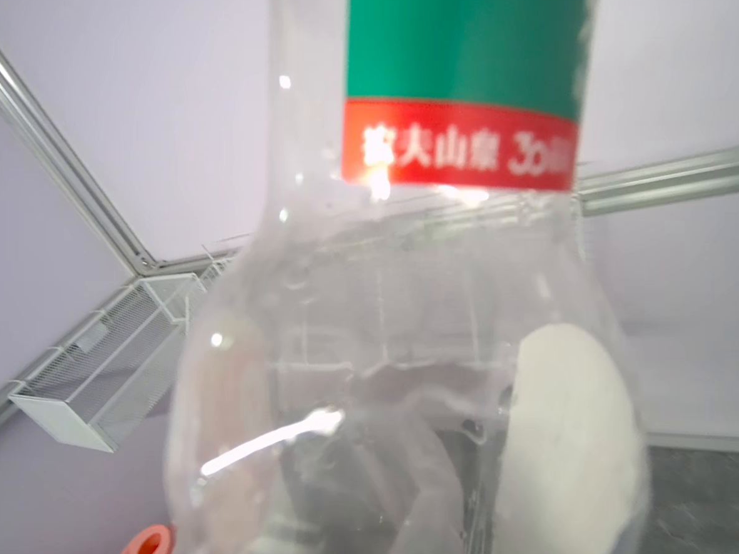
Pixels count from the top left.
Between the surface at (x=246, y=172) and the surface at (x=657, y=257), the one lying at greater depth is the surface at (x=246, y=172).
Of the surface at (x=667, y=218) and the surface at (x=652, y=90), the more remote from the camera is the surface at (x=667, y=218).
Along the camera's viewing axis, the surface at (x=684, y=124) is 37.1cm out.
Between the surface at (x=21, y=65) and the surface at (x=699, y=159), the one lying at greater depth is the surface at (x=21, y=65).
The real-world distance between the surface at (x=657, y=257) and the surface at (x=667, y=218) is approximately 4.9cm.
The 3D distance between the surface at (x=652, y=90) and the surface at (x=684, y=124) comes to 4.2cm.
